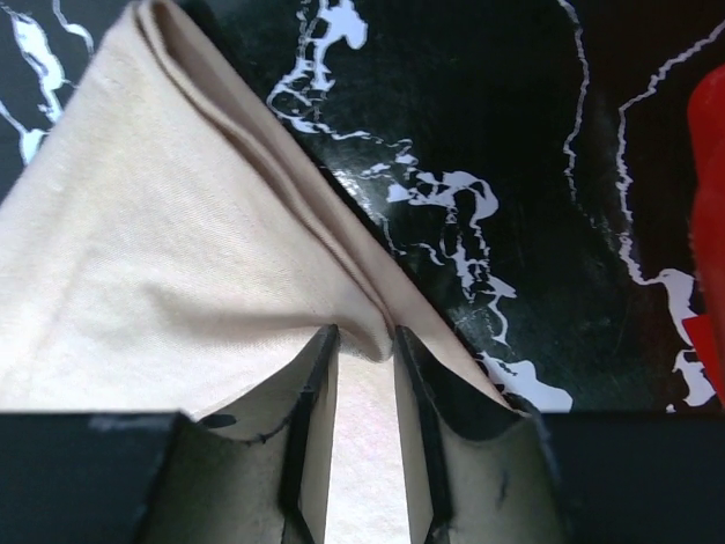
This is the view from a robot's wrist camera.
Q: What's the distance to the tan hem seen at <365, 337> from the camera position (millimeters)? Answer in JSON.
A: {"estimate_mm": 155}
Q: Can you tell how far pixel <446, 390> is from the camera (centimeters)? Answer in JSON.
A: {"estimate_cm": 9.1}
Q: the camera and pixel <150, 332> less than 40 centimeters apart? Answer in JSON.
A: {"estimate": true}
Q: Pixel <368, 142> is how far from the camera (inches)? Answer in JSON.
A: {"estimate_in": 5.0}
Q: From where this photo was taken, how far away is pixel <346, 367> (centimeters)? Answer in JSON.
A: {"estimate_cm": 17.0}
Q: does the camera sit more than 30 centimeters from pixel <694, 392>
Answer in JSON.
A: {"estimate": false}
